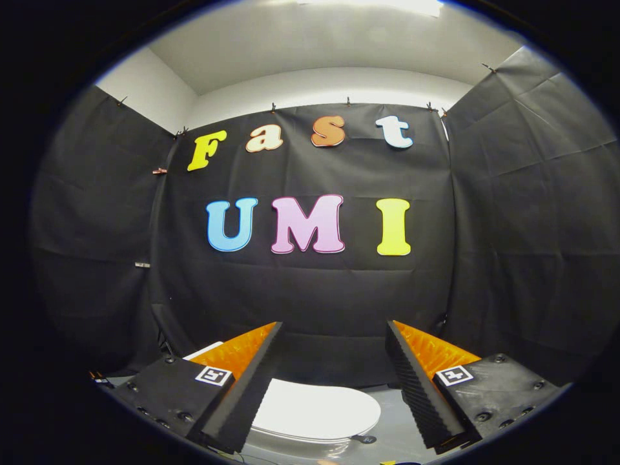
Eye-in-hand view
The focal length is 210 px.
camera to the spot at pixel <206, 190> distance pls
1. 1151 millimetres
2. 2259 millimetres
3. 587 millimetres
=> 1.
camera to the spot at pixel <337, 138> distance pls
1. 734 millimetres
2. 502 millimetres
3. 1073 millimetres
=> 3.
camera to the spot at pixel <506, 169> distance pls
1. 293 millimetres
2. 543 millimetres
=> 2.
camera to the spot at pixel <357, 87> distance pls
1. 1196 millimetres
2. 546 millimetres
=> 1.
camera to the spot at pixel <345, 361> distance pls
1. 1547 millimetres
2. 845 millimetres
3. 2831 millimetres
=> 2.
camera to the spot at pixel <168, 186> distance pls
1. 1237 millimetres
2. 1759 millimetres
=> 1.
